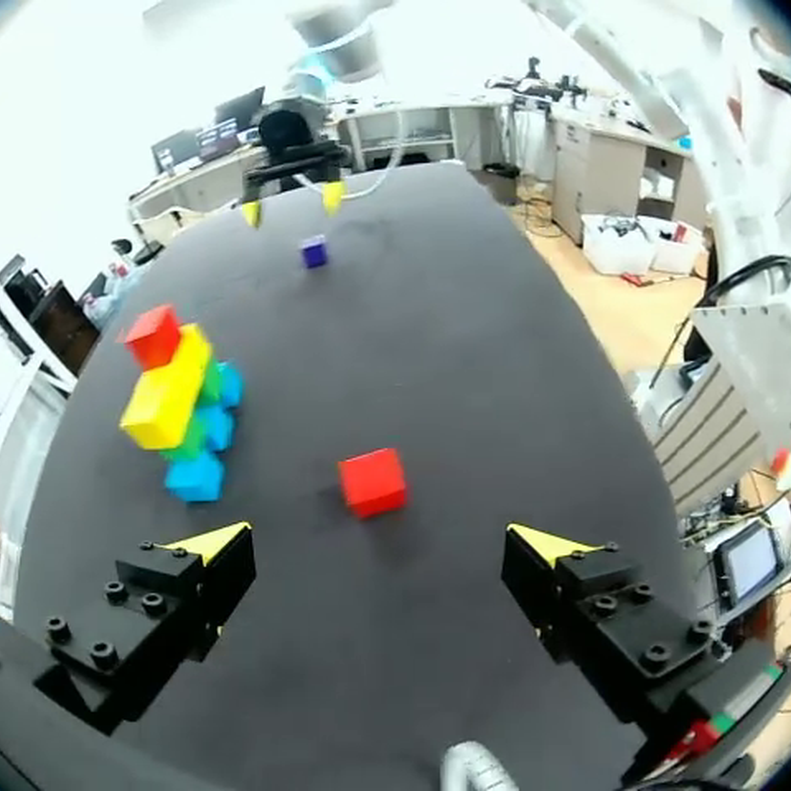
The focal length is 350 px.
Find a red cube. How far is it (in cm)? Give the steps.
Pixel: (373, 477)
Edge pixels: (343, 492), (402, 474)
Apparent size = sqrt((402 - 343)^2 + (492 - 474)^2) = 62 px
True size: about 3.7 cm
Distance from the camera = focal length * true size / apparent size = 350 * 3.7 / 62 = 20.9 cm
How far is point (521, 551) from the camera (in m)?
0.093
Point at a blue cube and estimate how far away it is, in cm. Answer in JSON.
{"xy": [193, 478], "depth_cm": 22.3}
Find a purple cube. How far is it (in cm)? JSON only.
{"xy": [315, 254], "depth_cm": 39.8}
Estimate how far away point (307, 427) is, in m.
0.269
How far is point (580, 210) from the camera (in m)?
1.444
